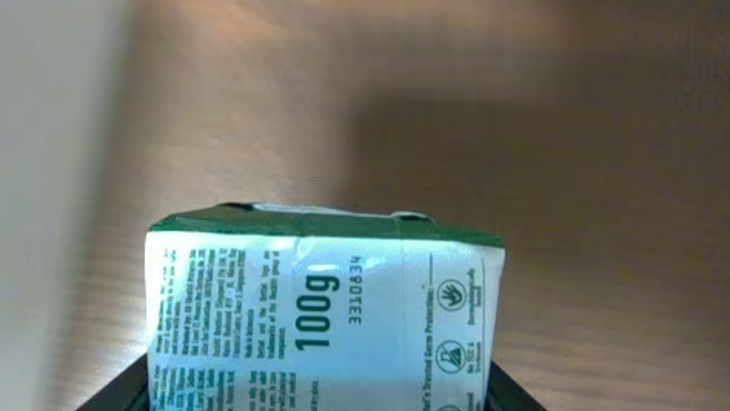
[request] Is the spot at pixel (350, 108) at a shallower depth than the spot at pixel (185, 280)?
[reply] no
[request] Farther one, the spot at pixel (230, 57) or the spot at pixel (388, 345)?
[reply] spot at pixel (230, 57)
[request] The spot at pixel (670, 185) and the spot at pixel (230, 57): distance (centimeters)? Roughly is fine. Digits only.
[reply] 14
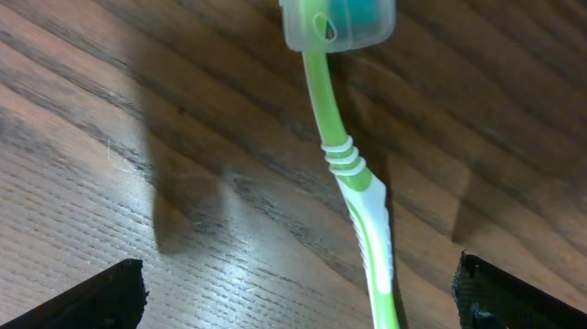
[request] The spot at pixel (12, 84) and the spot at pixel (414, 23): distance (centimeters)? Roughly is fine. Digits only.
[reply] 11
